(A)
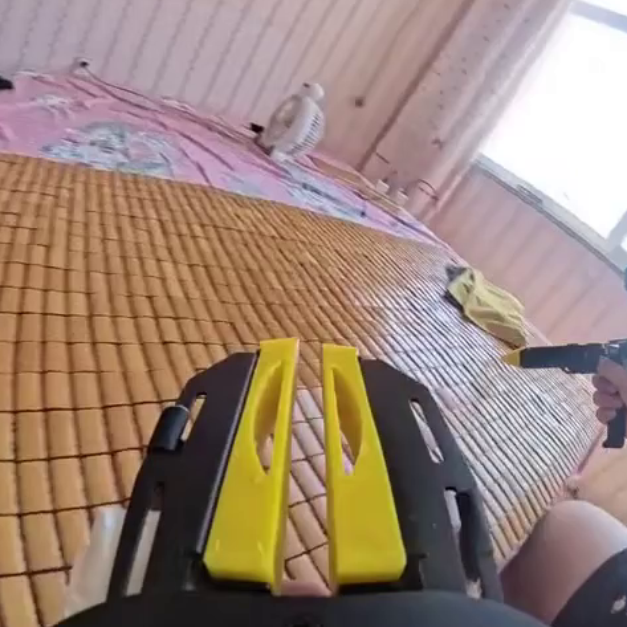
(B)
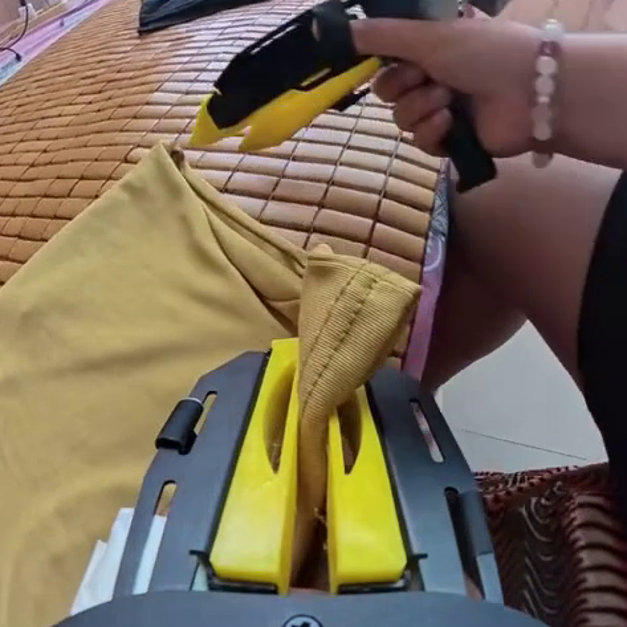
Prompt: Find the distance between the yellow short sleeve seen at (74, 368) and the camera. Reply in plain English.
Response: From where the picture was taken, the yellow short sleeve seen at (74, 368) is about 6.4 in away.

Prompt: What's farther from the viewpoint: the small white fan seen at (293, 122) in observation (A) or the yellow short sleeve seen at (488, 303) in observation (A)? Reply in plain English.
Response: Looking at the small white fan seen at (293, 122) in observation (A) and the yellow short sleeve seen at (488, 303) in observation (A), the one further back is the small white fan.

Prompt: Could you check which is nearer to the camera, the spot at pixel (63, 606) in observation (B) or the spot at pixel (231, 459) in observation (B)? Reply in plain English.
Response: Comparing how far the spot at pixel (63, 606) in observation (B) and the spot at pixel (231, 459) in observation (B) are from the camera, the nearer is the spot at pixel (231, 459) in observation (B).

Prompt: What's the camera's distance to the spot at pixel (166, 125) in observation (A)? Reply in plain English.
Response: Seen from the camera, the spot at pixel (166, 125) in observation (A) lies at a depth of 41.8 in.

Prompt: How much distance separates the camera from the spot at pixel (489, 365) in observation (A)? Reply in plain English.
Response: The scene depth at the spot at pixel (489, 365) in observation (A) is 27.5 in.

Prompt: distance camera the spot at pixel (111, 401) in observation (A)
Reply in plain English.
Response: From the lens, the spot at pixel (111, 401) in observation (A) is about 10.9 in away.

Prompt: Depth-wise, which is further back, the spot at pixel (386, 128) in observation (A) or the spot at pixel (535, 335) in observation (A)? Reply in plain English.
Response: In terms of distance to the camera, between the spot at pixel (386, 128) in observation (A) and the spot at pixel (535, 335) in observation (A) the larger belongs to the spot at pixel (386, 128) in observation (A).

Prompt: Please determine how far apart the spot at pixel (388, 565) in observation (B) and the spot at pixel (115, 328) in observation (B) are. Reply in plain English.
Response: The real-world distance between the spot at pixel (388, 565) in observation (B) and the spot at pixel (115, 328) in observation (B) is approximately 6.6 in.

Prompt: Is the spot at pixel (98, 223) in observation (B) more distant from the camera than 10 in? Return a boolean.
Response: False

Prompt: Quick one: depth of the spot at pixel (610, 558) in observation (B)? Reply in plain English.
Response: The spot at pixel (610, 558) in observation (B) sits 4.8 in from the camera.

